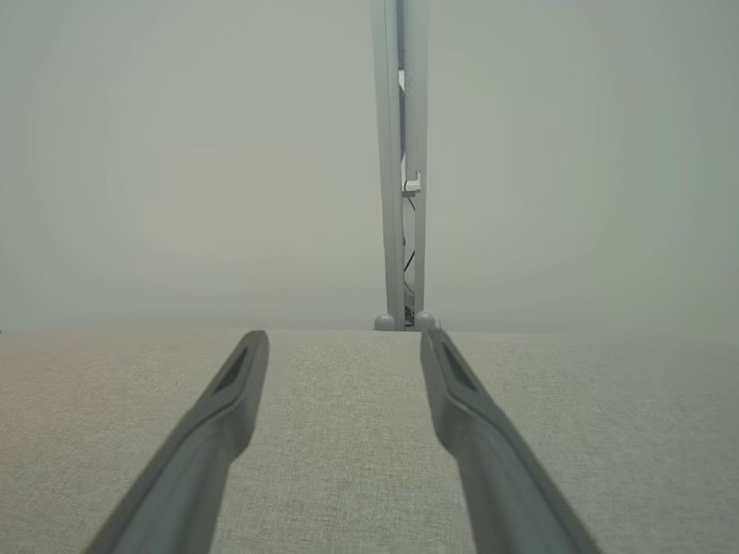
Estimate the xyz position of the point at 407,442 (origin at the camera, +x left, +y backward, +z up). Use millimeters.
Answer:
(-27, -269, -121)

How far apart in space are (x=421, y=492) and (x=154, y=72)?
0.71 m

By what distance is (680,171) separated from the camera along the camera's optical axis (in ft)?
1.95

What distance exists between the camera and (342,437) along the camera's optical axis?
0.906 ft

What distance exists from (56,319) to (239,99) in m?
0.66

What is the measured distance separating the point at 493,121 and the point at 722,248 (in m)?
0.42

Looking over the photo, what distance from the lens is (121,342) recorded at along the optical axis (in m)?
0.45

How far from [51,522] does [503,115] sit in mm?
684

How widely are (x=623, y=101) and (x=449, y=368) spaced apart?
64.4 centimetres

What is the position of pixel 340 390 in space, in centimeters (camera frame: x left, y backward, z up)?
(2.6, -33.0, -10.2)

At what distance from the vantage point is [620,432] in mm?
279

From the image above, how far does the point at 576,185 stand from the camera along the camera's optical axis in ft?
2.03

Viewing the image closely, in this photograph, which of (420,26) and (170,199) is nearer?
(420,26)

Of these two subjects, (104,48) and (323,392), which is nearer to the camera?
(323,392)

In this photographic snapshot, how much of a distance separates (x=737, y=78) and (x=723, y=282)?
12.09 inches

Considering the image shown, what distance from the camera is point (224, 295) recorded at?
29.45 inches

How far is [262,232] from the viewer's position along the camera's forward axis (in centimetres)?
69.3

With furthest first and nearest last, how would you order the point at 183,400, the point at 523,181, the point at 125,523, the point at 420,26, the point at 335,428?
the point at 523,181 > the point at 420,26 > the point at 183,400 > the point at 335,428 > the point at 125,523

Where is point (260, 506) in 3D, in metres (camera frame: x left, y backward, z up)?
(0.069, -0.223, -0.145)

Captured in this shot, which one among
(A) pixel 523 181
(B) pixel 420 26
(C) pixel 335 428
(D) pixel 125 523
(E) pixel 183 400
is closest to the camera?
(D) pixel 125 523

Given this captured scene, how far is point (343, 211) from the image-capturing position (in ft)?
2.19

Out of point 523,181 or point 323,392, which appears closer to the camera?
point 323,392

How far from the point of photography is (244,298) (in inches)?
29.43
